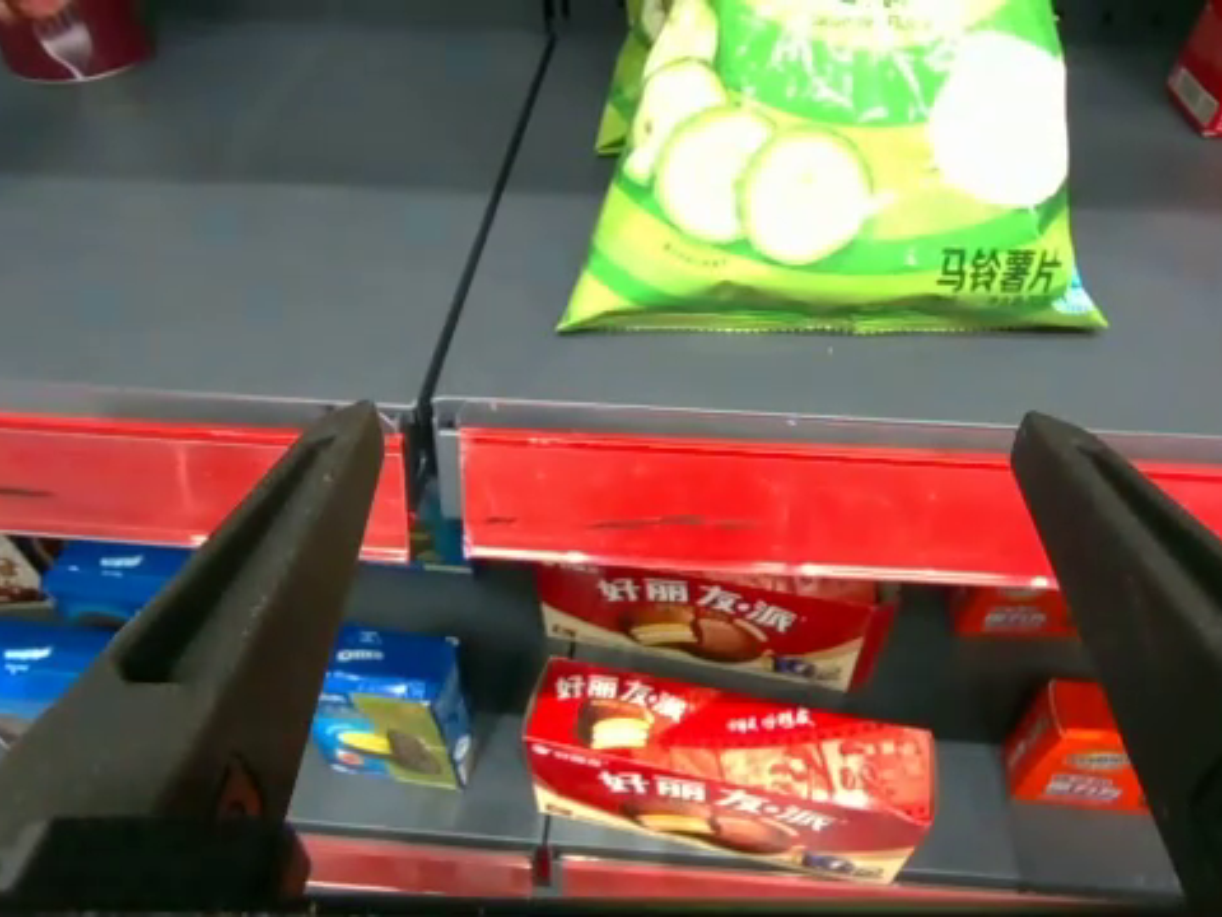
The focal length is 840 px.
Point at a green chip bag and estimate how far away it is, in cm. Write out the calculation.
Position in the image: (838, 194)
Endpoints: (619, 166), (1065, 166)
Span in pixels = 1065 - 619 = 446 px
Actual span ~ 13.2 cm
Depth = focal length * actual span / span in pixels = 840 * 13.2 / 446 = 24.9 cm
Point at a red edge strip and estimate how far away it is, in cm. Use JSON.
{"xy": [640, 500], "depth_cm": 25.3}
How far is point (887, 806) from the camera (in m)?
0.478
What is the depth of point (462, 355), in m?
0.271
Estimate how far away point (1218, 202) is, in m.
0.327
